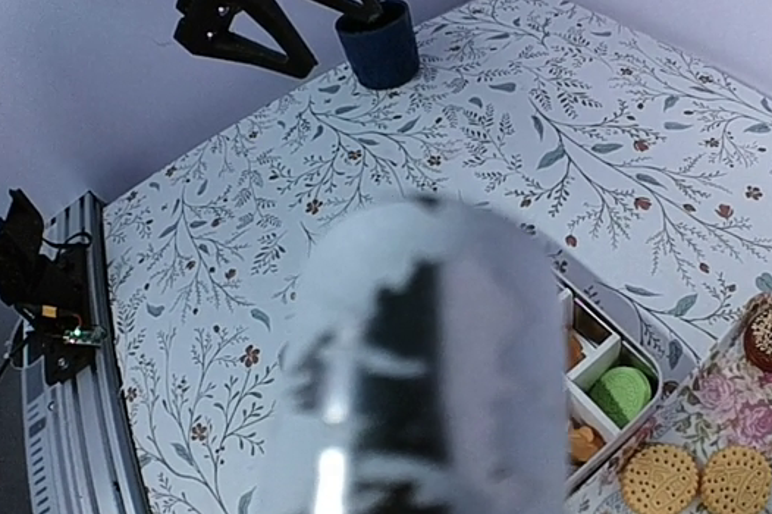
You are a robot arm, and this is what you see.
In the direction the gripper is pointing, how far off is the green cookie at pixel <623, 394>?
(A) 13.8 centimetres
(B) 9.5 centimetres
(C) 20.3 centimetres
(D) 29.7 centimetres

A

so is the green cookie at pixel <623, 394> left of the tool tip or what
(A) Yes
(B) No

B

lateral/vertical alignment correction for the round tan cookie at pixel <736, 475>
(A) left 18.9 centimetres / down 14.5 centimetres
(B) right 18.9 centimetres / down 14.5 centimetres
(C) left 18.9 centimetres / up 14.5 centimetres
(D) right 18.9 centimetres / up 14.5 centimetres

B

By how much should the gripper move forward to bring its tips level with the round tan cookie at pixel <736, 475>?
(A) 8.3 centimetres
(B) 2.3 centimetres
(C) 4.4 centimetres
(D) 15.6 centimetres

A

